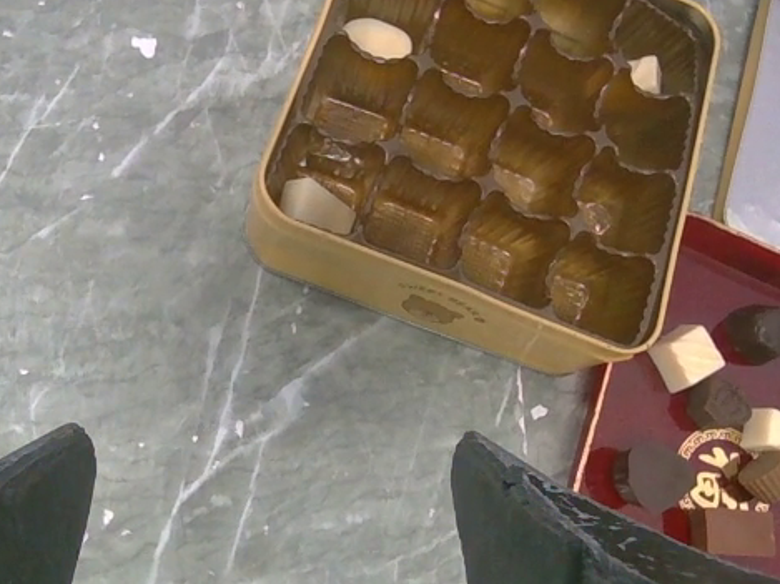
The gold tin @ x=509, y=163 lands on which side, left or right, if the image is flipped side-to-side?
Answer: left
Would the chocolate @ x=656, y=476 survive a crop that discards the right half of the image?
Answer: no
